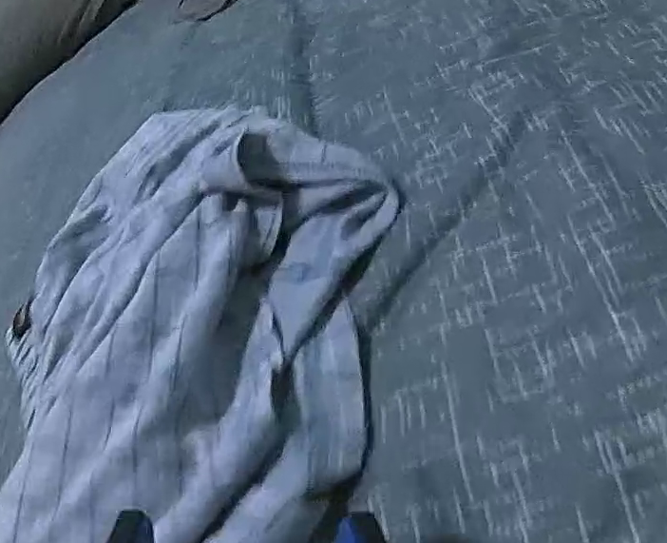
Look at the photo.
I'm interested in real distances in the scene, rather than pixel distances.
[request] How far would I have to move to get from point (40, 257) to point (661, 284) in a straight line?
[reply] Around 36.9 centimetres
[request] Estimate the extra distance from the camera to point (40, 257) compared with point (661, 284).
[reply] Around 22.8 centimetres
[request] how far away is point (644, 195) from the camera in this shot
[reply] Around 15.8 centimetres
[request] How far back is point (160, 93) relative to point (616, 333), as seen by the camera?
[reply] Around 29.4 centimetres
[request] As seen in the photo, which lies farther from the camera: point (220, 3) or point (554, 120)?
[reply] Point (220, 3)
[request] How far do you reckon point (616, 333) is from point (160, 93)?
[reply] Around 39.1 centimetres
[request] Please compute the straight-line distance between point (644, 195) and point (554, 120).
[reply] Around 4.9 centimetres
